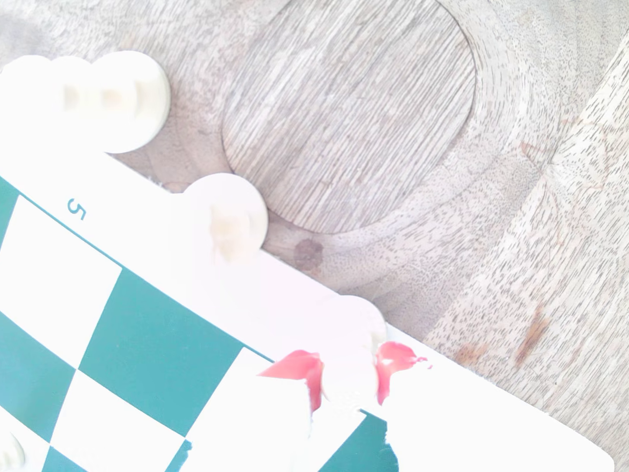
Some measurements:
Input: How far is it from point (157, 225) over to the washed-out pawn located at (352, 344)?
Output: It's about 5.5 cm.
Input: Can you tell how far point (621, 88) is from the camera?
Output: Its depth is about 11.5 cm.
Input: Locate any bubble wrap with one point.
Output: This photo doesn't show any bubble wrap.
